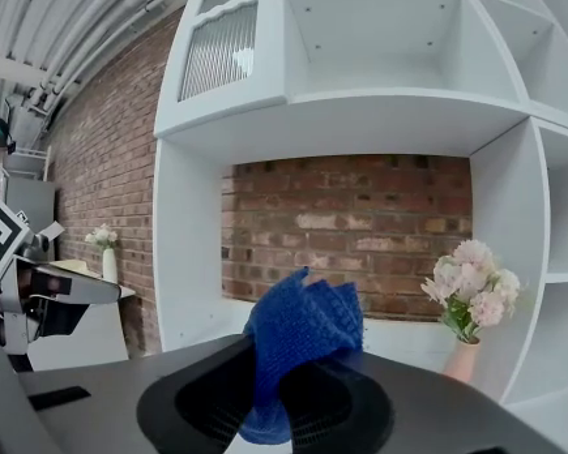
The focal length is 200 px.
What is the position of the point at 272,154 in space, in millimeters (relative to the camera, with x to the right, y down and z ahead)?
(-30, -195, 517)

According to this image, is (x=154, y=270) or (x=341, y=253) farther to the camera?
(x=341, y=253)

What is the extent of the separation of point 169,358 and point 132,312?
3.943 ft

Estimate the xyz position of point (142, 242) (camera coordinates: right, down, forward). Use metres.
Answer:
(-0.676, 0.067, 0.821)

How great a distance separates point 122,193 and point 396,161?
1.253 m

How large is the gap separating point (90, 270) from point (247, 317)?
1.346 m

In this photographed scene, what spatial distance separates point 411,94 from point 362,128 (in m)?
0.124

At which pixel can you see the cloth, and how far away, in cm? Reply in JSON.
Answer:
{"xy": [300, 330], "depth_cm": 7.3}

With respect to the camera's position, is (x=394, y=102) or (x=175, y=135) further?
(x=175, y=135)

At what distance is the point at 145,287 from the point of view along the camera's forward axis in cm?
82.1

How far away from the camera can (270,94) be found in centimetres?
27.6

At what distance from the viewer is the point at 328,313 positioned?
0.269 feet

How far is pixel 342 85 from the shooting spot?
0.479 metres

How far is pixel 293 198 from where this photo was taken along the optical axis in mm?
605

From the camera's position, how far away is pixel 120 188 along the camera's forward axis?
2.923 feet

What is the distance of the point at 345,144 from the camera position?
428 millimetres

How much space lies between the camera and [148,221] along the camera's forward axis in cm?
80.9

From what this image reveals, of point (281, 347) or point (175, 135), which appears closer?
point (281, 347)
